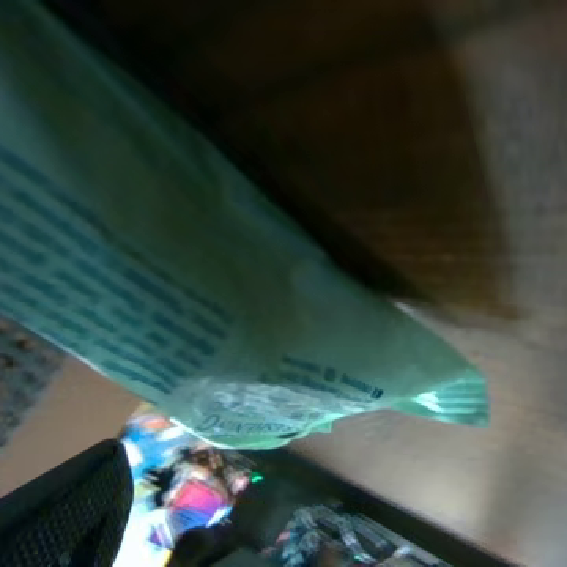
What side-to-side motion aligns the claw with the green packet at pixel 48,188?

3.7 cm left

